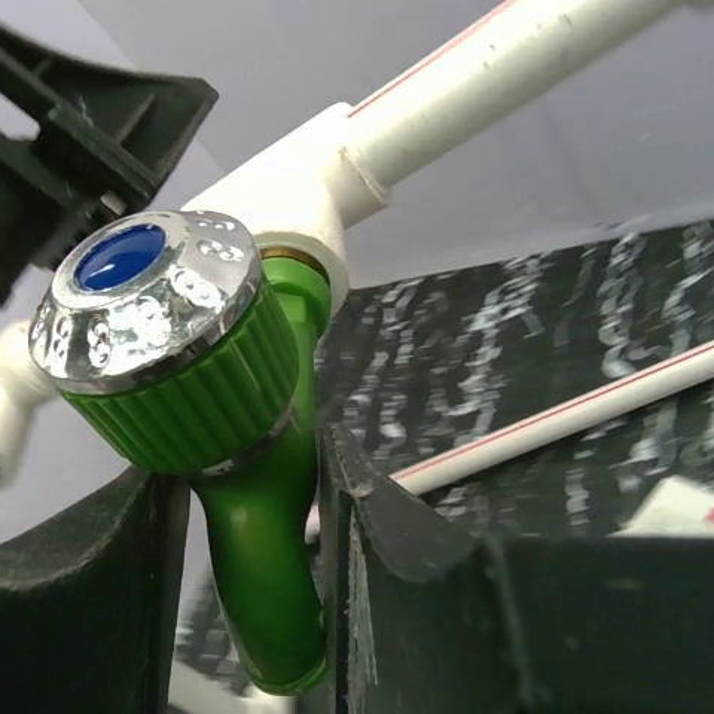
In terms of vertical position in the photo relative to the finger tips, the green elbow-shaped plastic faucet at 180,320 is further up.
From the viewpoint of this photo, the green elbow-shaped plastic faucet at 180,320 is 8.8 cm away.
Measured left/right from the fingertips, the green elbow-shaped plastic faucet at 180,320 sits 0.7 cm left.
